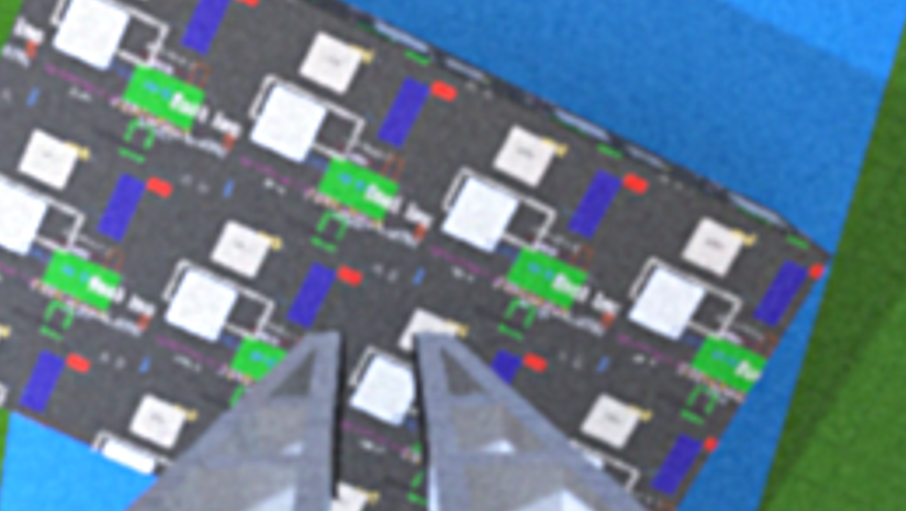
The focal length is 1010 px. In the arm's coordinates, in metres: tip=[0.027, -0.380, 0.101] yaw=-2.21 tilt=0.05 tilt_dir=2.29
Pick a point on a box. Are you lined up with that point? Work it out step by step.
Box: at (320, 197)
Spot straight below the gripper: (379, 162)
Gap right in the picture ≈ -0.016 m
Gap up in the picture ≈ -0.010 m
Picture right, in the arm's axes = (cos(yaw), sin(yaw)) = (cos(-2.21), sin(-2.21)) = (-0.597, -0.803)
Picture up, in the arm's axes = (-sin(yaw), cos(yaw)) = (0.803, -0.597)
Move = gap right × picture right + gap up × picture up = -0.016 × (-0.597, -0.803) + (-0.010) × (0.803, -0.597) = (0.002, 0.019) m
Goal = tip + move = (0.027, -0.380) + (0.002, 0.019) = (0.029, -0.361) m
Distance to move = √(0.002² + 0.019²) = 0.019 m
Lined up (within 0.02 m)? 0.019 < 0.02, so yes
